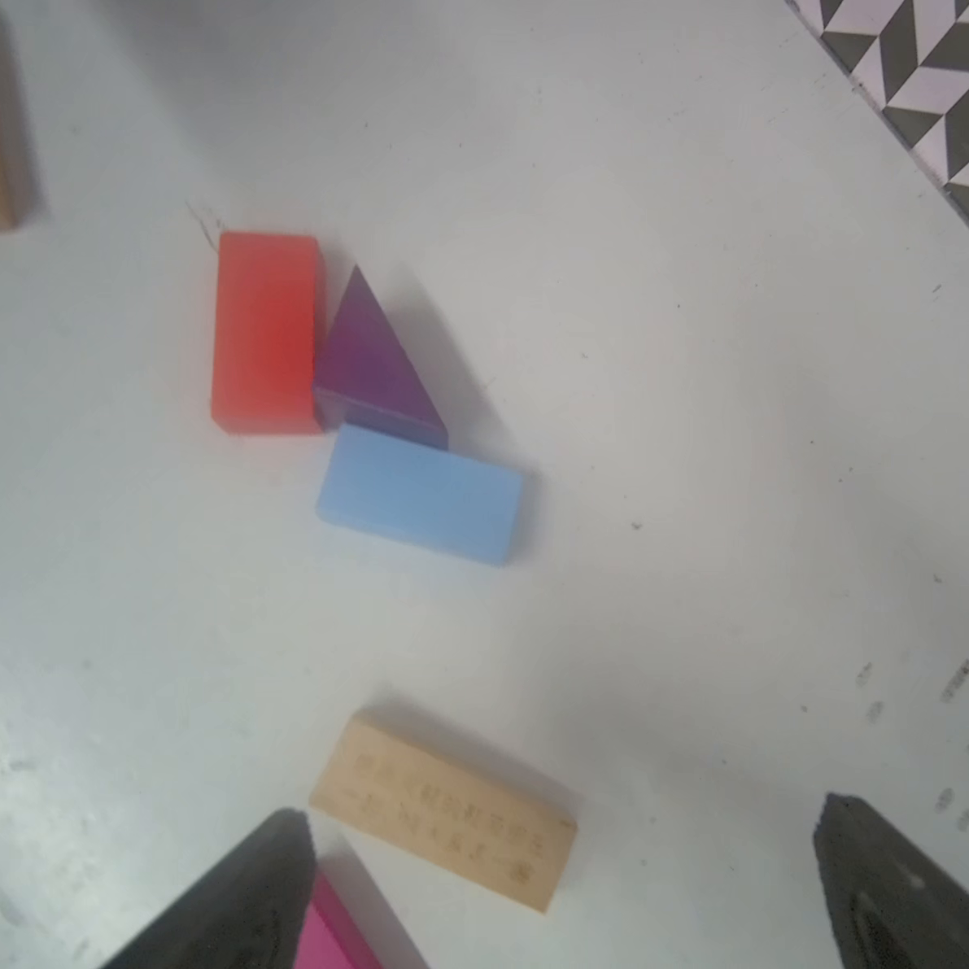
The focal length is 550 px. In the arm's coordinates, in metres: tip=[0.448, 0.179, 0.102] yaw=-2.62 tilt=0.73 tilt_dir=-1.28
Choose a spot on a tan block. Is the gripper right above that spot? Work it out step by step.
Tan block: pixel (390, 787)
Spot straight below the gripper: (464, 736)
Offset right in the picture ~ -0.023 m
Offset up in the picture ~ -0.010 m
Picture right, in the arm's axes = (cos(yaw), sin(yaw)) = (cos(-2.62), sin(-2.62)) = (-0.867, -0.498)
Picture up, in the arm's axes = (-sin(yaw), cos(yaw)) = (0.498, -0.867)
Move = offset right * picture right + offset up * picture up = -0.023 * (-0.867, -0.498) + (-0.010) * (0.498, -0.867) = (0.015, 0.020) m
Target = tip + move = (0.448, 0.179) + (0.015, 0.020) = (0.463, 0.199) m
Distance to move = sqrt(0.015**2 + 0.020**2) = 0.025 m
Lined up (within 0.02 m)? 0.025 >= 0.02, so no
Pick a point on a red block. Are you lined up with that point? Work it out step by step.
Red block: pixel (271, 266)
Spot straight below the gripper: (464, 736)
Offset right in the picture ~ -0.067 m
Offset up in the picture ~ 0.133 m
Picture right, in the arm's axes = (cos(yaw), sin(yaw)) = (cos(-2.62), sin(-2.62)) = (-0.867, -0.498)
Picture up, in the arm's axes = (-sin(yaw), cos(yaw)) = (0.498, -0.867)
Move = offset right * picture right + offset up * picture up = -0.067 * (-0.867, -0.498) + 0.133 * (0.498, -0.867) = (0.124, -0.082) m
Target = tip + move = (0.448, 0.179) + (0.124, -0.082) = (0.572, 0.097) m
Distance to move = sqrt(0.124**2 + (-0.082)**2) = 0.149 m
Lined up (within 0.02 m)? 0.149 >= 0.02, so no
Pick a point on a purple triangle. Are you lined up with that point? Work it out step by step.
Purple triangle: pixel (368, 388)
Spot straight below the gripper: (464, 736)
Offset right in the picture ~ -0.034 m
Offset up in the picture ~ 0.095 m
Picture right, in the arm's axes = (cos(yaw), sin(yaw)) = (cos(-2.62), sin(-2.62)) = (-0.867, -0.498)
Picture up, in the arm's axes = (-sin(yaw), cos(yaw)) = (0.498, -0.867)
Move = offset right * picture right + offset up * picture up = -0.034 * (-0.867, -0.498) + 0.095 * (0.498, -0.867) = (0.077, -0.065) m
Target = tip + move = (0.448, 0.179) + (0.077, -0.065) = (0.525, 0.114) m
Distance to move = sqrt(0.077**2 + (-0.065)**2) = 0.101 m
Lined up (within 0.02 m)? 0.101 >= 0.02, so no
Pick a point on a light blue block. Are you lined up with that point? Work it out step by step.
Light blue block: pixel (401, 490)
Spot straight below the gripper: (464, 736)
Offset right in the picture ~ -0.023 m
Offset up in the picture ~ 0.069 m
Picture right, in the arm's axes = (cos(yaw), sin(yaw)) = (cos(-2.62), sin(-2.62)) = (-0.867, -0.498)
Picture up, in the arm's axes = (-sin(yaw), cos(yaw)) = (0.498, -0.867)
Move = offset right * picture right + offset up * picture up = -0.023 * (-0.867, -0.498) + 0.069 * (0.498, -0.867) = (0.054, -0.048) m
Target = tip + move = (0.448, 0.179) + (0.054, -0.048) = (0.502, 0.131) m
Distance to move = sqrt(0.054**2 + (-0.048)**2) = 0.072 m
Lined up (within 0.02 m)? 0.072 >= 0.02, so no
